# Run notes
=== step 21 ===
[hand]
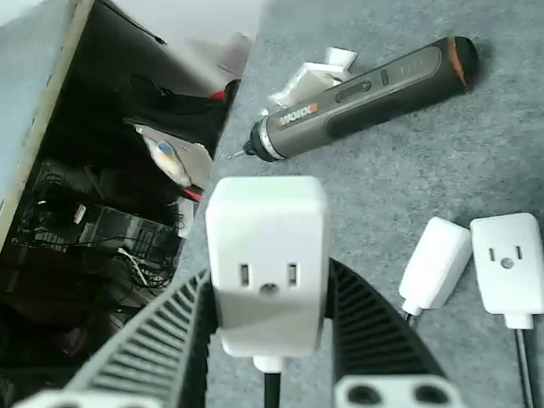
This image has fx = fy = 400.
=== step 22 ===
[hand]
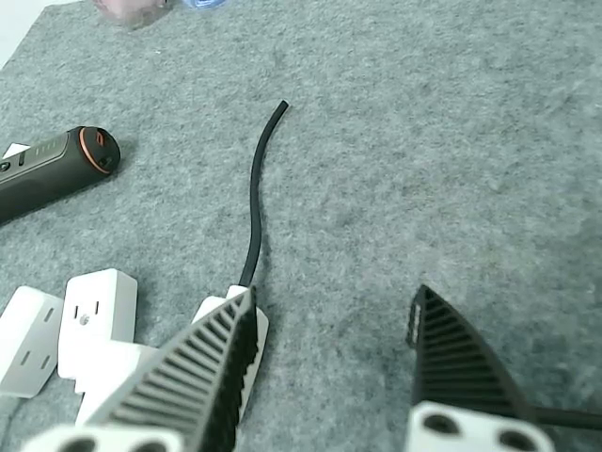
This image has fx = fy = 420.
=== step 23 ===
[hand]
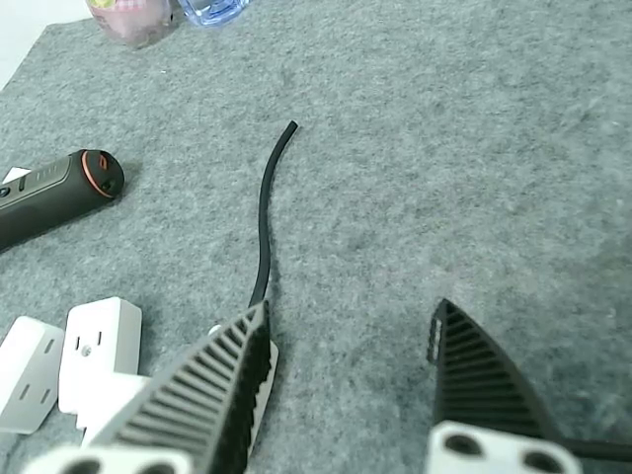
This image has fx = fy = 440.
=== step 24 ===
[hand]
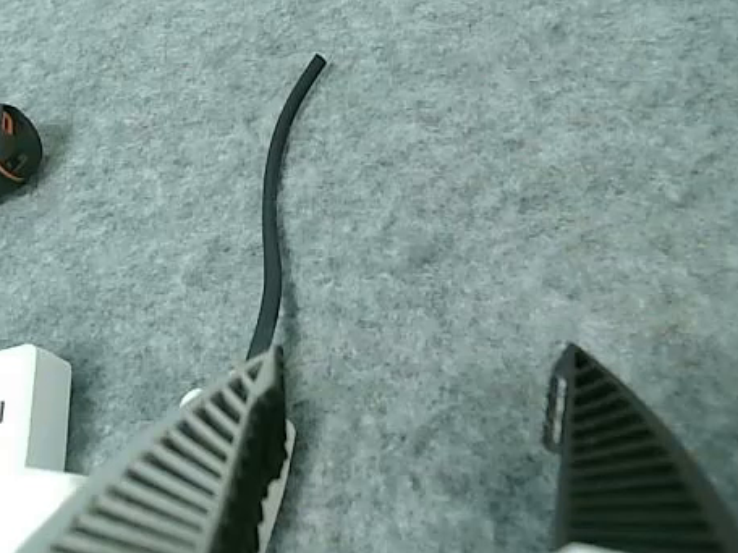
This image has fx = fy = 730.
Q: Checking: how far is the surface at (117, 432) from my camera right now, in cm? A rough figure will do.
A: 22
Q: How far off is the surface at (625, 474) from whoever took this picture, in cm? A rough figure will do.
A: 10
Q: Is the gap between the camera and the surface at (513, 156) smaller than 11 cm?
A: no
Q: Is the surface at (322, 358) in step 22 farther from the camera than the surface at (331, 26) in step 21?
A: no
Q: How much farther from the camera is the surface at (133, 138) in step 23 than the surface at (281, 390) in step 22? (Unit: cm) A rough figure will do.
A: 15
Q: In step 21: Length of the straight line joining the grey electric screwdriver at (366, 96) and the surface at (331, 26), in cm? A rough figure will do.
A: 12
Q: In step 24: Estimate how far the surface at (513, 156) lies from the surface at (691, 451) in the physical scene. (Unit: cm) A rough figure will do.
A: 10
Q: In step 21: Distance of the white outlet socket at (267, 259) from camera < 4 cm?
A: no
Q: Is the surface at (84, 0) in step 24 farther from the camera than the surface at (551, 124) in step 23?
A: yes
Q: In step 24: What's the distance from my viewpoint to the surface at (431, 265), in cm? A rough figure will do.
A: 21
